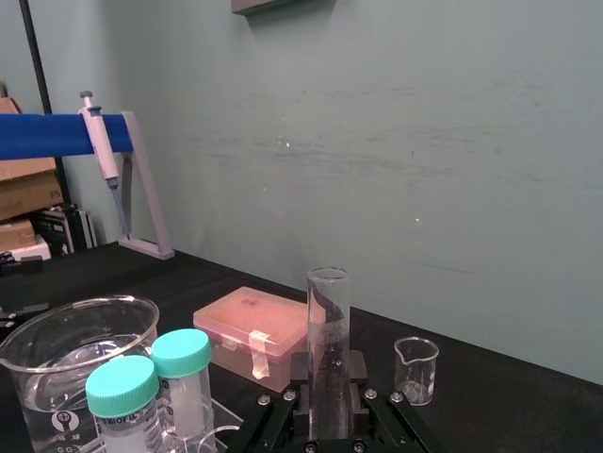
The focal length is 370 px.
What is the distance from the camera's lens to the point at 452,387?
0.360 metres

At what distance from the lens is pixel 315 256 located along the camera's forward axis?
0.913m

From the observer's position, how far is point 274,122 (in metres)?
0.879

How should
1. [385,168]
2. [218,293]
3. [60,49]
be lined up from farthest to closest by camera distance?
[60,49], [385,168], [218,293]

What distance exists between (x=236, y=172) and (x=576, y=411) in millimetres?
863

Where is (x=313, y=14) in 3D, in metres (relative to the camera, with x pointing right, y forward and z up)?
(0.016, 0.748, 0.442)

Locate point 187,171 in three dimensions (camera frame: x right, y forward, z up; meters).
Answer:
(-0.358, 1.132, 0.187)

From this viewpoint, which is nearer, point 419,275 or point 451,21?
point 451,21

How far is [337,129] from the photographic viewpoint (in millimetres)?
782

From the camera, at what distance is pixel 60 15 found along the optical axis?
4.492ft

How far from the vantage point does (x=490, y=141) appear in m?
0.612

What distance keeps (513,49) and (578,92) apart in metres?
0.113

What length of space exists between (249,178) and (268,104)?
201mm

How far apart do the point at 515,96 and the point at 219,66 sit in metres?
0.694

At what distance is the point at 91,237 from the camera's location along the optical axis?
1628mm

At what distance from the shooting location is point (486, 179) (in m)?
0.629

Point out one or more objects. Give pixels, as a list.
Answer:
- tube (329, 303)

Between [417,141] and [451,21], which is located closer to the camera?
[451,21]
